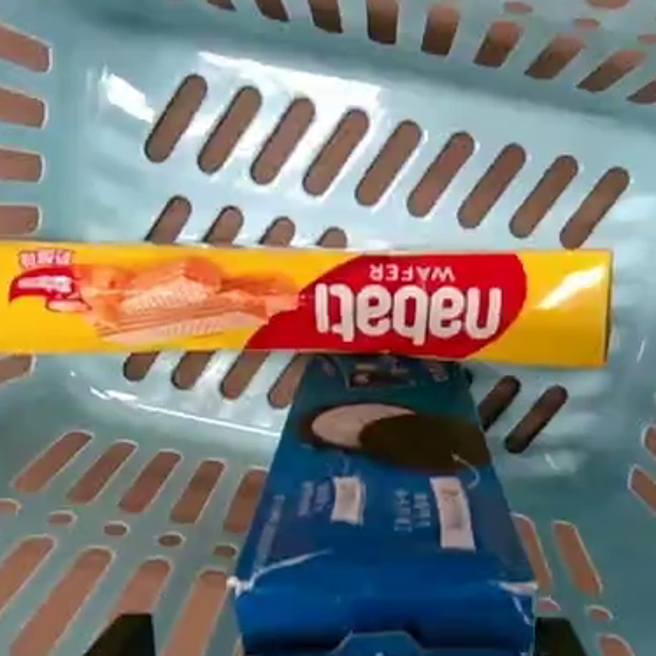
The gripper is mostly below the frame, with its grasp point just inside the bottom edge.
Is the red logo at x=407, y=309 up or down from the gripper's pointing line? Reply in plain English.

For pointing at the red logo at x=407, y=309, the required vertical shift in the gripper's own frame is up.

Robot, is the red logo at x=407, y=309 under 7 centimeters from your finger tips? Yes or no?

No

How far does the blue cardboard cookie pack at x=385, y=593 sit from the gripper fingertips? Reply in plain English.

The blue cardboard cookie pack at x=385, y=593 lies roughly 28 millimeters from the fingertips.

